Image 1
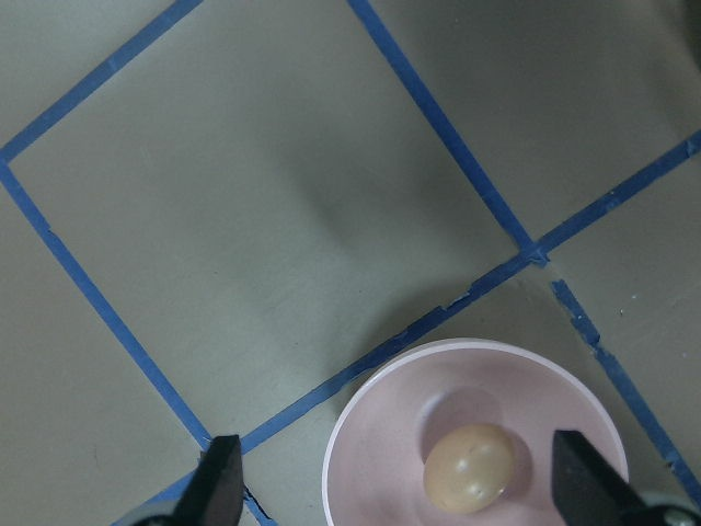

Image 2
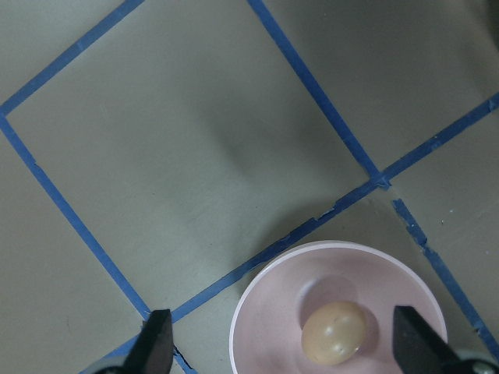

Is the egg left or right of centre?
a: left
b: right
b

